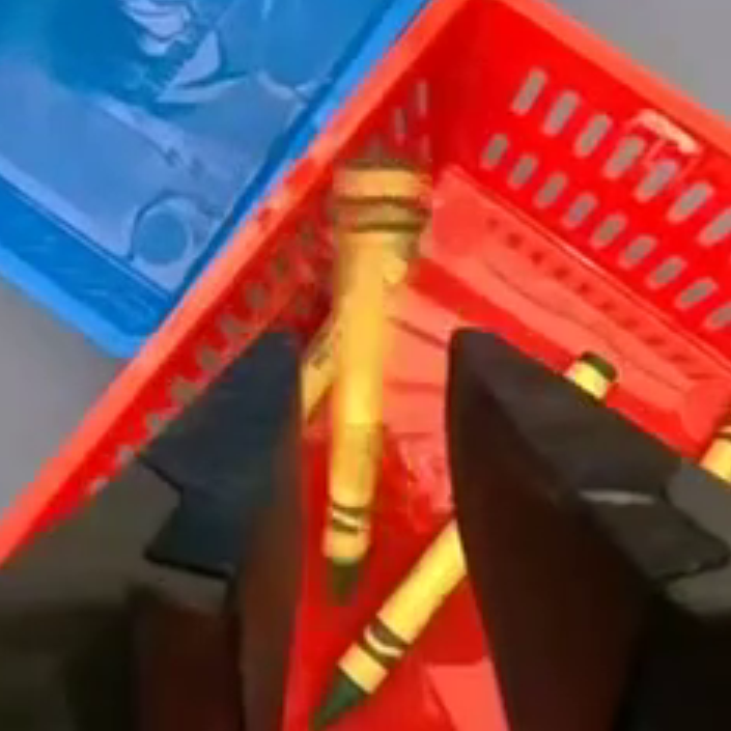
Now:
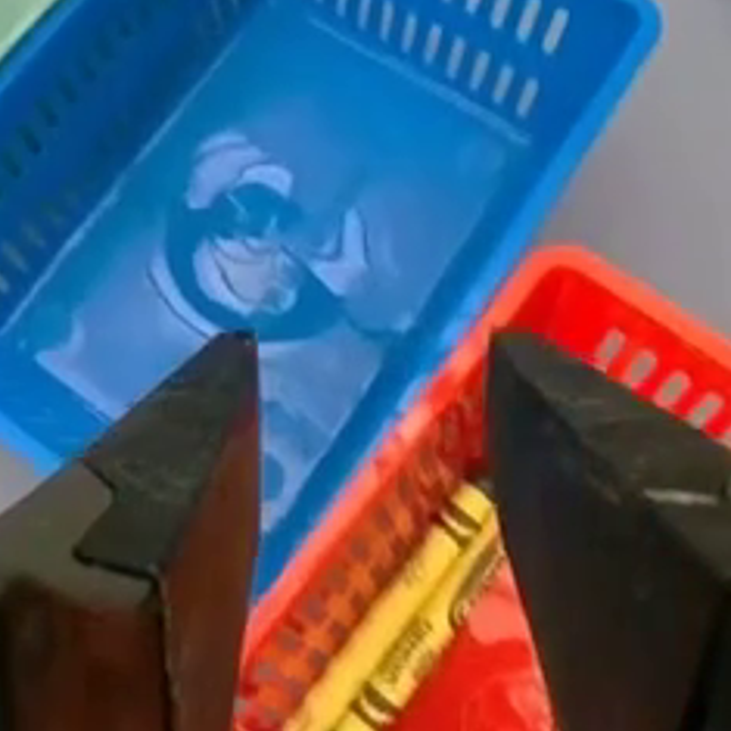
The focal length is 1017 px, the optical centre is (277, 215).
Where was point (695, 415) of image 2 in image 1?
[611, 166]
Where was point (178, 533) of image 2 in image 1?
on the gripper
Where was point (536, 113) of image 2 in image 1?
out of view
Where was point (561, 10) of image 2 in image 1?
out of view
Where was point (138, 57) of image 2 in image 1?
out of view
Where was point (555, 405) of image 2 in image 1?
on the gripper
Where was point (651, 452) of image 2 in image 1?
on the gripper
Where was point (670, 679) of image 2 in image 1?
on the gripper
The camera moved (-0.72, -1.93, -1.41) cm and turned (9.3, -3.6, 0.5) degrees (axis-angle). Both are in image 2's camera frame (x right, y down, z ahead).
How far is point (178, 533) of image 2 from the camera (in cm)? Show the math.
Match in image 1: it moves with the camera, so can't triangulate
Depth by eye ≈ 6.5 cm
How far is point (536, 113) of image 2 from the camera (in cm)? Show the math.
Match in image 1: out of view, so can't triangulate
Depth by eye ≈ 25.8 cm
